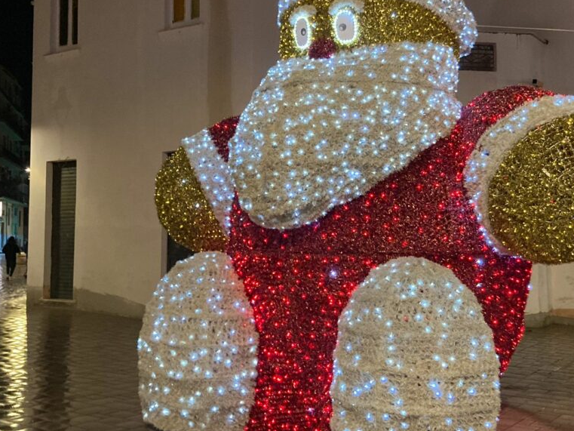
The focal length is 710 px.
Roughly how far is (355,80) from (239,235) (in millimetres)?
1514

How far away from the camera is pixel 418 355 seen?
390 cm

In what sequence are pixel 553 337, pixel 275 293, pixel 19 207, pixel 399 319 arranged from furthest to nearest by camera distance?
pixel 19 207 > pixel 553 337 > pixel 275 293 > pixel 399 319

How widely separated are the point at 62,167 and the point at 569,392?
1051 centimetres

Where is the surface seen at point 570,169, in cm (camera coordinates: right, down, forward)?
(150, -24, 374)

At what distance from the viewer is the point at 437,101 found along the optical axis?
13.9ft

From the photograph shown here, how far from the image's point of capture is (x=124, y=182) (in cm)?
1299

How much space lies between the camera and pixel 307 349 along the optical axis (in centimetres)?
476

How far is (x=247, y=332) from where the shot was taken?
4947 mm

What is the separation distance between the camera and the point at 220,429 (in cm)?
508

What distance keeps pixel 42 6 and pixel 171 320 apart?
37.5 ft

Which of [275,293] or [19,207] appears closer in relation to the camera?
[275,293]

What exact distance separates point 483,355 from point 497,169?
1.04 meters

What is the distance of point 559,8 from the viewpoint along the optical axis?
39.8 feet

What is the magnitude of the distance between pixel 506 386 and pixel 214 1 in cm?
777

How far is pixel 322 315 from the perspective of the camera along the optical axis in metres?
4.66

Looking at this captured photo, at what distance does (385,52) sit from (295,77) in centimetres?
57

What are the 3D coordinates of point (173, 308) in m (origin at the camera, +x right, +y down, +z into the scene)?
(-0.77, 0.63, 4.95)

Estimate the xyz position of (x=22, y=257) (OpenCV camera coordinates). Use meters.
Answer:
(-13.37, 2.11, 36.50)

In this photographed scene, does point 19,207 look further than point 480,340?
Yes

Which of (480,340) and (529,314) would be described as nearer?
(480,340)

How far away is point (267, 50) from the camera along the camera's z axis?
11.8 metres

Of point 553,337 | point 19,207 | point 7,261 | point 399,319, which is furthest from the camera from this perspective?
point 19,207
